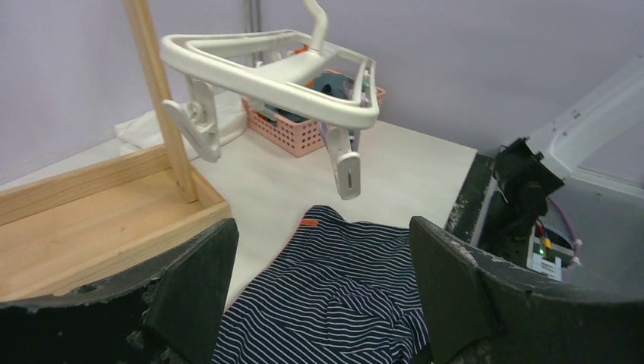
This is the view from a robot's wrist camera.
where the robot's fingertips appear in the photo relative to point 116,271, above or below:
above
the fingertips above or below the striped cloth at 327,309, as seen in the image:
above
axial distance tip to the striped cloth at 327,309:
5.7cm
